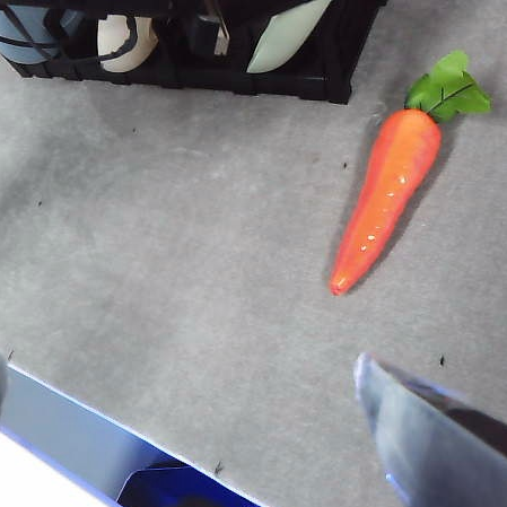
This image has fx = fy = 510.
Horizontal and vertical move so the jaws point at the carrot at <404, 153>? right by 15.1 centimetres and up by 2.0 centimetres
If the gripper moves 20 centimetres in the direction it points, is it still short of the carrot at <404, 153>, or not? Answer yes or no. yes
